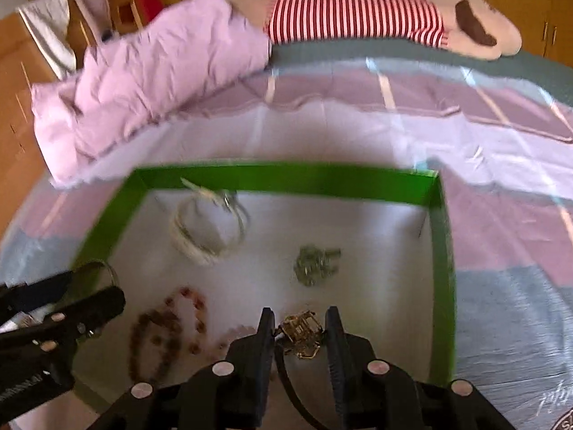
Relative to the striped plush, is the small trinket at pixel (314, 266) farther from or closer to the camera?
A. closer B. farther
A
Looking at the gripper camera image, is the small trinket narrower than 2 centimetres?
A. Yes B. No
B
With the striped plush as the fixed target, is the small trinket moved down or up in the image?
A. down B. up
B
